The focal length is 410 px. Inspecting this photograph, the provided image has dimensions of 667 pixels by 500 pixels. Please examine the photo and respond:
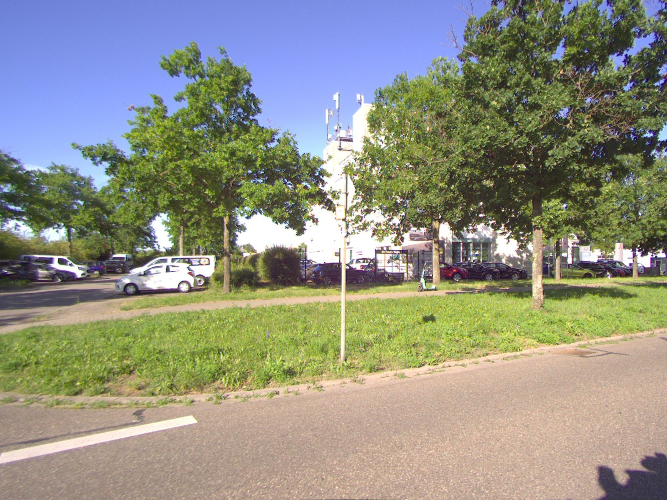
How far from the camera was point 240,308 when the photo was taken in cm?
1114

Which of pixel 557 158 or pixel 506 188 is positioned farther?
pixel 506 188

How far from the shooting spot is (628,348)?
23.5 feet

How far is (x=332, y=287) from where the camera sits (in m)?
19.2

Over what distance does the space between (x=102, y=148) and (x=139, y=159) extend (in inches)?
46.3

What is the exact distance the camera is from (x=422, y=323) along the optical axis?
911cm

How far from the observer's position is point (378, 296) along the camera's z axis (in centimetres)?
1475

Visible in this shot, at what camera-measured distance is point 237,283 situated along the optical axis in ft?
67.6

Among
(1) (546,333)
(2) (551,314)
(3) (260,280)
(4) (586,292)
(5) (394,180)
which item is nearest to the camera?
(1) (546,333)

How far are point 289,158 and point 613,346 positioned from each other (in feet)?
39.4

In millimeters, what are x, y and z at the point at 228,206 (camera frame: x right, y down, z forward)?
(-4051, -1629, 16149)

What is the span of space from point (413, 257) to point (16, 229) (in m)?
32.2

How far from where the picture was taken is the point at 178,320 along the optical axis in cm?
942

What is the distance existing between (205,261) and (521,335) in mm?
21976

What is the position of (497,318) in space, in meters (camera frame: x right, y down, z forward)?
(3.65, 1.47, 8.94)

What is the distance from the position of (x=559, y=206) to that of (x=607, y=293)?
1389 centimetres

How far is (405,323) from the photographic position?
28.5ft

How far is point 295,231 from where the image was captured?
62.7 ft

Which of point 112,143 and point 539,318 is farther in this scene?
point 112,143

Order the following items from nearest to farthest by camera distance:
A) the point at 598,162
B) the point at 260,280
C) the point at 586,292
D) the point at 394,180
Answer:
the point at 598,162
the point at 586,292
the point at 394,180
the point at 260,280

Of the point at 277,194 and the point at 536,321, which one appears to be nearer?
the point at 536,321

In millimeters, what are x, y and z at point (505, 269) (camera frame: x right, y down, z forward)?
(14750, 1625, 34388)

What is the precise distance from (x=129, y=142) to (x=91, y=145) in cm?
212
